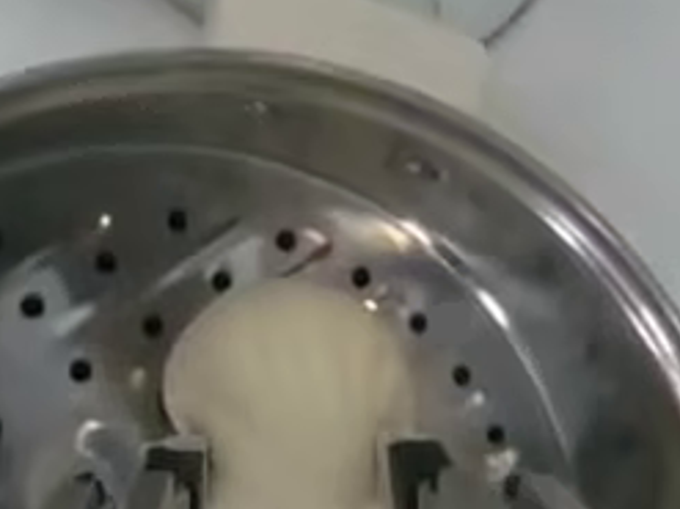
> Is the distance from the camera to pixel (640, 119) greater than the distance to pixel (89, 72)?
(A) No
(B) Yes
B
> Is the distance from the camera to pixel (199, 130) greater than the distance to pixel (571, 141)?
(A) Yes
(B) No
B
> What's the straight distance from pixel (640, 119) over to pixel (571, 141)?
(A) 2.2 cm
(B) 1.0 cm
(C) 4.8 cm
C
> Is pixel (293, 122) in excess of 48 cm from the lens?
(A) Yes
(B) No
B
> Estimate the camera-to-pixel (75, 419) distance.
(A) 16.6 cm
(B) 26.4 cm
B
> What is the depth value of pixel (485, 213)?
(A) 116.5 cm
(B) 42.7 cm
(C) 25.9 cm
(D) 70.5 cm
C
